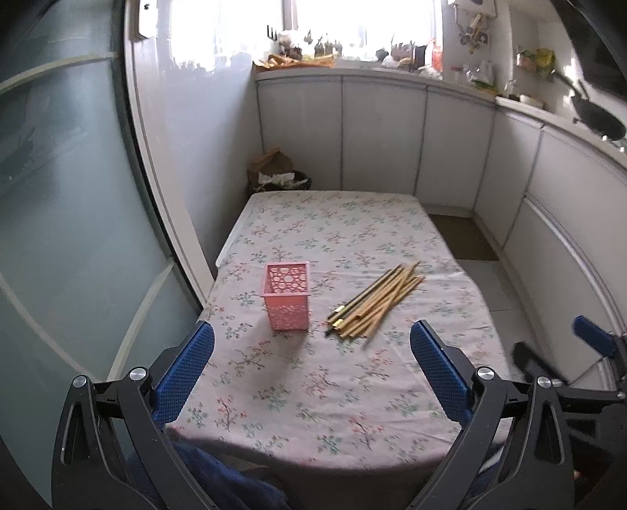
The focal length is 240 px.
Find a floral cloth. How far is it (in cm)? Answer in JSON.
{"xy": [310, 397], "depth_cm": 32.4}
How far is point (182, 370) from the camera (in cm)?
7.8
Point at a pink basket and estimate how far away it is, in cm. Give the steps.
Location: (286, 280)
Edge pixels: (285, 262), (285, 330)
Size in the image = 330 − 262 = 68 px
Physical size ≈ 11.9 cm
Distance = focal length × physical size ÷ size in the image = 240 × 11.9 ÷ 68 = 42.0 cm
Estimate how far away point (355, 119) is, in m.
0.991
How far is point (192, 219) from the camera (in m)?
0.620
